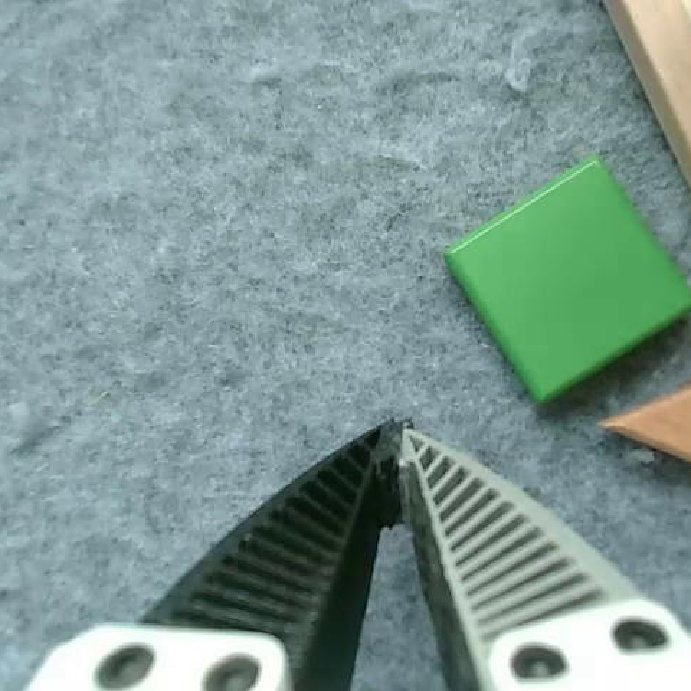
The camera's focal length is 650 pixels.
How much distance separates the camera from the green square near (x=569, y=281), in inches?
It's 4.8 in away.
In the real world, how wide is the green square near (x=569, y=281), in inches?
Close to 1.4 in.
